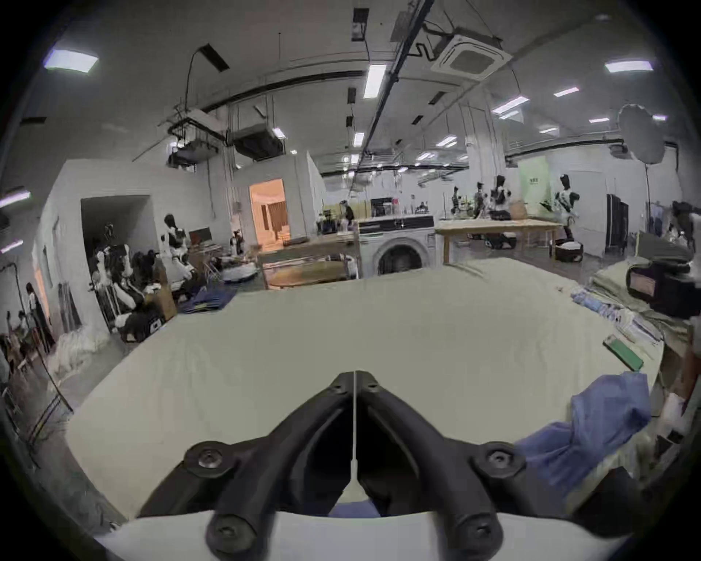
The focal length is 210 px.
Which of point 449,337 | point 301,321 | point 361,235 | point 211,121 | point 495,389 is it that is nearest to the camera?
point 495,389

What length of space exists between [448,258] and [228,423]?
5.591 ft

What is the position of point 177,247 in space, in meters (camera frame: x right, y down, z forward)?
(-2.926, -0.569, 2.700)

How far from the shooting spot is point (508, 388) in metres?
0.293

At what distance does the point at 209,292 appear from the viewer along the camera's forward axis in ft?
3.316

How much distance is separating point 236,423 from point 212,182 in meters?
6.329

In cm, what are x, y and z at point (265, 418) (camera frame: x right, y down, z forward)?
(-16.0, 25.7, 31.6)

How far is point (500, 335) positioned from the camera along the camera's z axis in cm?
44.9

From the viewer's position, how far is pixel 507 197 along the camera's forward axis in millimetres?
3187

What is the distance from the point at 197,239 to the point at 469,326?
18.072ft

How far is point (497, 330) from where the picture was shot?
1.551ft

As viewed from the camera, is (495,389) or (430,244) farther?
(430,244)

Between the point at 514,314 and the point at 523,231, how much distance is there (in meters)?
1.518

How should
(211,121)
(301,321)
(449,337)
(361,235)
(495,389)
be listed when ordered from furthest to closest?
(211,121) > (361,235) > (301,321) > (449,337) > (495,389)

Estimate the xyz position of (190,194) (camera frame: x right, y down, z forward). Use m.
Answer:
(-4.156, -2.261, 4.028)

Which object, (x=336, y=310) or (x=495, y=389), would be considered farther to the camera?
(x=336, y=310)

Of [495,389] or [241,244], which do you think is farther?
[241,244]

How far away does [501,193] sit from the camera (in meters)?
3.227

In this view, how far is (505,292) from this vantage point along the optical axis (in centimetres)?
66.7

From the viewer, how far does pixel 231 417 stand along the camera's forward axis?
0.308 metres

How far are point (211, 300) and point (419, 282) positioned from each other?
1009 mm

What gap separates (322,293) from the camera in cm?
94.3

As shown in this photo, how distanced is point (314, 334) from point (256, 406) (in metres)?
0.285
